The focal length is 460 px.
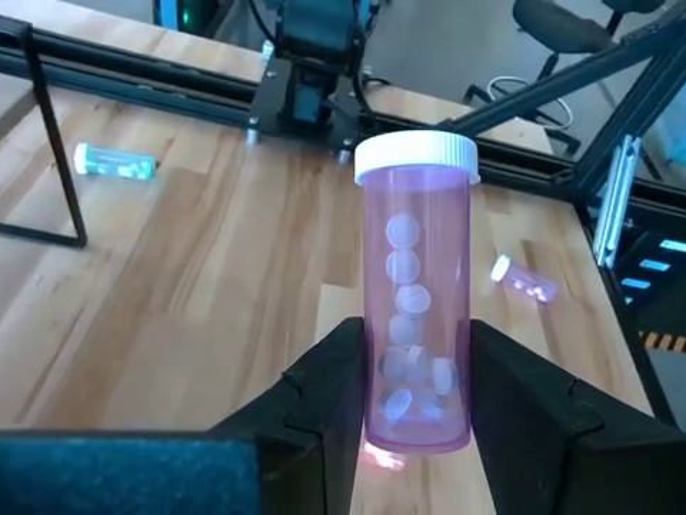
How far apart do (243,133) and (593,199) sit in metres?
0.45

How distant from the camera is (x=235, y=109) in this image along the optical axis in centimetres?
54.1

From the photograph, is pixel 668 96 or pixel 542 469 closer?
pixel 542 469

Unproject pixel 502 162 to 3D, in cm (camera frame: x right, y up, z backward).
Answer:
(21.1, 12.6, -59.8)

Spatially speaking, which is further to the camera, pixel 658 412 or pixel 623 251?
pixel 623 251

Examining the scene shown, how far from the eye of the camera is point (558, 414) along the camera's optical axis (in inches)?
2.41

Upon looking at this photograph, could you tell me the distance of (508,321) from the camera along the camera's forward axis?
437 millimetres

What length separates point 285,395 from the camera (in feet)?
0.23

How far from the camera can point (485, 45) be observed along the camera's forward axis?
2836mm

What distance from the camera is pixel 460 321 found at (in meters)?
0.10

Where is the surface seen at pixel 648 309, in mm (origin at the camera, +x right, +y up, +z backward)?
(503, -86, -721)

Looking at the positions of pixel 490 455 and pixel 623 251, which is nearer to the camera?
pixel 490 455

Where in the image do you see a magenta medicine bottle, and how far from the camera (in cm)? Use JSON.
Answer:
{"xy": [416, 299], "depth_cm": 9.4}

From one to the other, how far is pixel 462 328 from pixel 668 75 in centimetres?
51.4

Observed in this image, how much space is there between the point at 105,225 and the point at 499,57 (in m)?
2.86

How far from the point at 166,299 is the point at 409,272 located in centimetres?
32.9

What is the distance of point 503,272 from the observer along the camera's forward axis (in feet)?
1.53

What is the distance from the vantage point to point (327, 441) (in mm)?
59
